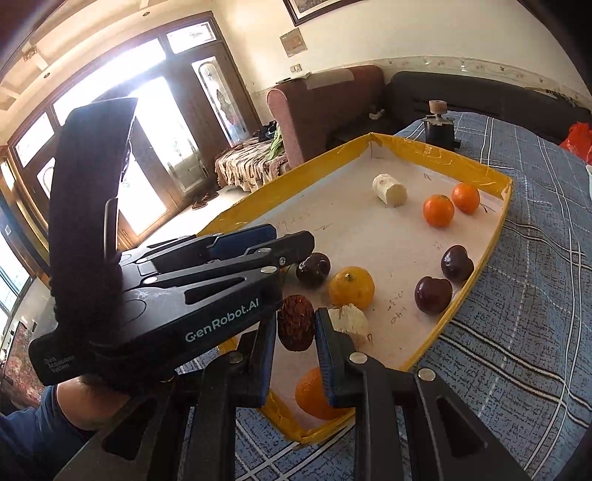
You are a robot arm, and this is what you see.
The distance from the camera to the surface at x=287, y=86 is 97.1 centimeters.
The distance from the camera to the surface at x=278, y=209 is 28.3 centimeters.
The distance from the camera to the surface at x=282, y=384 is 14.2 centimeters.
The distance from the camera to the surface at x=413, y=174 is 26.5 centimeters.
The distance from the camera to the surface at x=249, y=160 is 186.0 centimeters.
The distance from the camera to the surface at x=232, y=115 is 260.8 centimeters.
